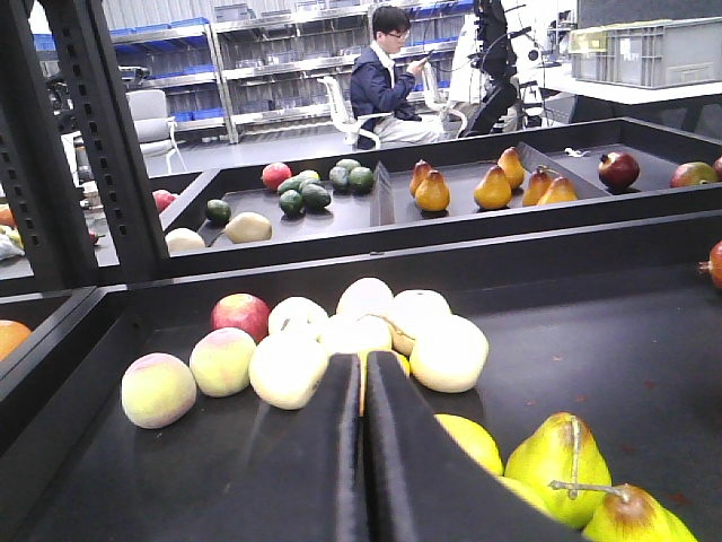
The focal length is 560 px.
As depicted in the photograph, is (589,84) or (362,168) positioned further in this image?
(589,84)

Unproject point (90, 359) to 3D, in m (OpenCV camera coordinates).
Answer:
(-0.331, 0.130, 0.700)

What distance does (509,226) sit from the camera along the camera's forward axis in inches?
35.93

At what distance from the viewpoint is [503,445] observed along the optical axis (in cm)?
51.5

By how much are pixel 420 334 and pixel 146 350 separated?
0.41m

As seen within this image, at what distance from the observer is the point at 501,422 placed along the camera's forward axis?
0.55 metres

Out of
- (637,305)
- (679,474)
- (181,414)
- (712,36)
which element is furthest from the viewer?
(712,36)

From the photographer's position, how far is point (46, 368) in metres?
0.65

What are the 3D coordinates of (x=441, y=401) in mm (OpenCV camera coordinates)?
(88, 154, 587)

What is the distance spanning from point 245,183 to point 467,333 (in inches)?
44.36

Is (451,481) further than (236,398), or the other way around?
(236,398)

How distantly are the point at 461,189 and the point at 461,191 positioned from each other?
2.3cm

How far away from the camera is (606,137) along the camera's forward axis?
1.57 metres

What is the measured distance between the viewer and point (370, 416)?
10.2 centimetres

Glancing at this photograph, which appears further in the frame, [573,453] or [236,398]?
[236,398]

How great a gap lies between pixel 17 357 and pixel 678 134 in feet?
4.46

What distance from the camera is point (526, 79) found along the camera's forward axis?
229.0 centimetres

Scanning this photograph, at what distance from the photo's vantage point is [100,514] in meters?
0.50

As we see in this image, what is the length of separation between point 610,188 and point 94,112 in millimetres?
983

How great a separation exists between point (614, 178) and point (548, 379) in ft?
2.30

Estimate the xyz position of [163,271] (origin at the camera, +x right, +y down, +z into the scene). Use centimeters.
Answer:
(-30.8, 2.6, 88.7)

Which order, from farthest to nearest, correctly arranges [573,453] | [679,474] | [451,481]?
[679,474] > [573,453] > [451,481]

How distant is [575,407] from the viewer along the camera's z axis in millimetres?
554
